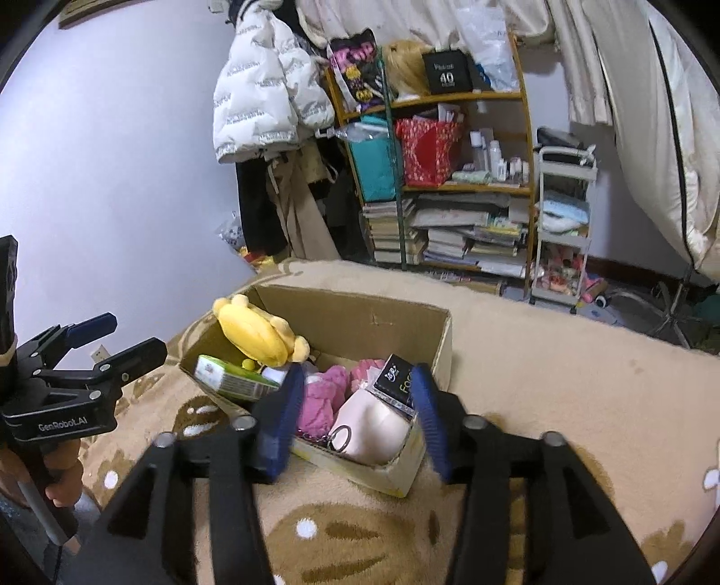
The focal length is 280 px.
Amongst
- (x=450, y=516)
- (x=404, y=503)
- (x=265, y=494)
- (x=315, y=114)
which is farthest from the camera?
(x=315, y=114)

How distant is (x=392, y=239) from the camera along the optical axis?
1102 millimetres

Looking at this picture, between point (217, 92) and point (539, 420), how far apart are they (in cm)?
120.2

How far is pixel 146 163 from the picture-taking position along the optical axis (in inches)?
32.83

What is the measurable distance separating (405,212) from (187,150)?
1.024m

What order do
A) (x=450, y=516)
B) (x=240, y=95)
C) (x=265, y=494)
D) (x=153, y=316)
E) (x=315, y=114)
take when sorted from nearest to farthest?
(x=450, y=516), (x=265, y=494), (x=240, y=95), (x=315, y=114), (x=153, y=316)

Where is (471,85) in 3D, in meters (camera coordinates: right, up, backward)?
(0.369, 0.697, -0.654)

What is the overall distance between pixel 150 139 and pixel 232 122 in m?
0.519

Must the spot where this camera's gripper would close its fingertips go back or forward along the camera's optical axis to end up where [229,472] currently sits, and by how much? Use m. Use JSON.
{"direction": "back", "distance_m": 0.073}

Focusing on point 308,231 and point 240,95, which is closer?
point 240,95

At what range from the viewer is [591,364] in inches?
9.66

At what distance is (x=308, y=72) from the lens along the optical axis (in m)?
0.746

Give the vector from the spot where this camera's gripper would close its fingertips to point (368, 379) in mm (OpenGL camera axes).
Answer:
(9, -45, -146)

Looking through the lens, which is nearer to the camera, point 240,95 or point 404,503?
point 404,503

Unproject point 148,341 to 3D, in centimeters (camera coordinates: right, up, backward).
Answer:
(-12.9, -2.7, -13.4)

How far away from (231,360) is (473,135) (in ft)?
3.194

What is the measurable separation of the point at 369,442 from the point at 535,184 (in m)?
0.900

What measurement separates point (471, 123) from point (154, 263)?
1.472 meters

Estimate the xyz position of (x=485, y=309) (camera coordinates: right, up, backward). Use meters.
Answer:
(0.186, -0.016, -0.376)

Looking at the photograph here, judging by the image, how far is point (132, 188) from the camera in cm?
82.3

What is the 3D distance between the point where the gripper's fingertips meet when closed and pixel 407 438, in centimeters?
6.0

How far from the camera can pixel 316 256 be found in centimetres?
125.7

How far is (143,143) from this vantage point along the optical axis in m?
0.791

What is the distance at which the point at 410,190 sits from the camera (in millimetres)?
981

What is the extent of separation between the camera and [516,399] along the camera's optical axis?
0.249 m

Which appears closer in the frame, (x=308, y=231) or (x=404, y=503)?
(x=404, y=503)

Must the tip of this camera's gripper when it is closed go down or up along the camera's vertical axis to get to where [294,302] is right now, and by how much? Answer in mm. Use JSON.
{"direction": "up", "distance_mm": 32}
